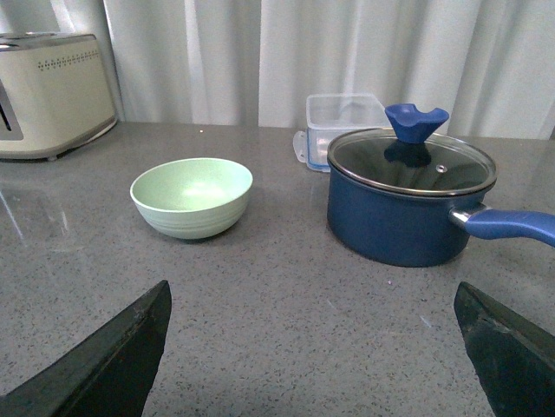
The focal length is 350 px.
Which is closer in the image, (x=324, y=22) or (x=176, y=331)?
(x=176, y=331)

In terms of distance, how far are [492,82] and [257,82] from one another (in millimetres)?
467

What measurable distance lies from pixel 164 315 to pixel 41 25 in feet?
2.845

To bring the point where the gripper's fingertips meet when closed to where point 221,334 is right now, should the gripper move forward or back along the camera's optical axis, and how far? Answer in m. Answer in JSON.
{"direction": "forward", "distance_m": 0.178}

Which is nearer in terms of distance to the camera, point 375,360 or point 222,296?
point 375,360

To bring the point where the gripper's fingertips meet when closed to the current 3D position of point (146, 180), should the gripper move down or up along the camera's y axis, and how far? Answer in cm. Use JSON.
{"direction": "up", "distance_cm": 6.0}

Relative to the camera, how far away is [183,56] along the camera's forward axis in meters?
0.707

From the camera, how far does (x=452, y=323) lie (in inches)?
11.32

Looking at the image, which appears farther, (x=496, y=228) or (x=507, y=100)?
(x=507, y=100)

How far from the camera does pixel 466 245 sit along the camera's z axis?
1.251 ft

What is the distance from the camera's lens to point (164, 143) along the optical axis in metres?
0.661

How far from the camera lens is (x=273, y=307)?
11.91 inches

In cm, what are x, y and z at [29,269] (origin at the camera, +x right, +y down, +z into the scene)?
(-25.3, 5.8, 34.8)

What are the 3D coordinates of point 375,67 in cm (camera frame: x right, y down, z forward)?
(18.9, -28.0, 66.3)

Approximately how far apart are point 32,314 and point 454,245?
394 mm

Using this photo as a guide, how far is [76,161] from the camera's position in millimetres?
588

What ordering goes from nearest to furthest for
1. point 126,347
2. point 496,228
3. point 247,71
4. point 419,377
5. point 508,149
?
point 126,347 < point 419,377 < point 496,228 < point 508,149 < point 247,71

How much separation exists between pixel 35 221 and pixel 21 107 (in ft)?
0.718

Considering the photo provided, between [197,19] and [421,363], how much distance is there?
672 mm

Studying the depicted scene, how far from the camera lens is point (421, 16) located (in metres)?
0.624

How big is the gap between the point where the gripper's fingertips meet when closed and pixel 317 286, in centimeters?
23.2

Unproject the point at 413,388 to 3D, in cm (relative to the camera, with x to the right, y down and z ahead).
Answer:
(9.4, 12.2, 23.8)

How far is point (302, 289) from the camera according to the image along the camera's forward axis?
32.3 centimetres

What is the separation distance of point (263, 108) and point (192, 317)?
1.765ft

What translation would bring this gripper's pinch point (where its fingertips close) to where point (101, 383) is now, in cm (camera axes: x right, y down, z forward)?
(-4.2, 1.1, -3.4)

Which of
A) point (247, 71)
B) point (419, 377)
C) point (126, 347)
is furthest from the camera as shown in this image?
point (247, 71)

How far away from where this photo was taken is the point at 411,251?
33.5 centimetres
